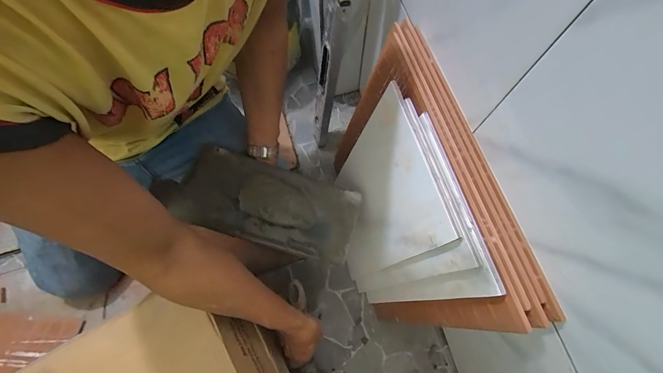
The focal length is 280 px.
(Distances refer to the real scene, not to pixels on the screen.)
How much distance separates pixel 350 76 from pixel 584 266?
0.71 m

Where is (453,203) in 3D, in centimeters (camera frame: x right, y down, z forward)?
(14.0, 1.9, 32.1)

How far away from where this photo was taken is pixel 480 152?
0.34 meters

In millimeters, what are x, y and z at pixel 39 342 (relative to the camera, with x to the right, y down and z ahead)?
(-617, 329, 588)

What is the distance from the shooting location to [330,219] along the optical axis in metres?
0.47

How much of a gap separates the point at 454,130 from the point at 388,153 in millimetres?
99

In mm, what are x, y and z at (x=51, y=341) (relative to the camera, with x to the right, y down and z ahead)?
(-598, 332, 596)

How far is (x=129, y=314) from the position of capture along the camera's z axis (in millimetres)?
398

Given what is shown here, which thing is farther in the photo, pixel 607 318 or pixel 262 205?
pixel 262 205

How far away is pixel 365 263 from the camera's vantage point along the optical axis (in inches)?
23.15

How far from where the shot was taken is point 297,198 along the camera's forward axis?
475 mm

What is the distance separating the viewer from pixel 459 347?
547 millimetres

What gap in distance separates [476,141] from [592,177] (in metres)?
0.13

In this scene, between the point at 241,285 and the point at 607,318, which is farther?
the point at 241,285

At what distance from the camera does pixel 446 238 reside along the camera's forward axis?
0.32 metres

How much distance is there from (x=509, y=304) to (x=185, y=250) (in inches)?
14.16

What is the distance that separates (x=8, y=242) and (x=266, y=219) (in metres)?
0.74

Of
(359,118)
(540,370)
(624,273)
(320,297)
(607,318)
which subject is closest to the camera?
(624,273)

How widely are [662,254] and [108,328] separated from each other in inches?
23.43

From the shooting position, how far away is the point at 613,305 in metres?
0.22

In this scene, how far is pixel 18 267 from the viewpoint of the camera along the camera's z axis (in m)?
0.68

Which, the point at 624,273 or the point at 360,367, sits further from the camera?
the point at 360,367

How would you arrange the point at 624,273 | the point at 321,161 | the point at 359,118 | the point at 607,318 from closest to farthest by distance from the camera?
1. the point at 624,273
2. the point at 607,318
3. the point at 359,118
4. the point at 321,161
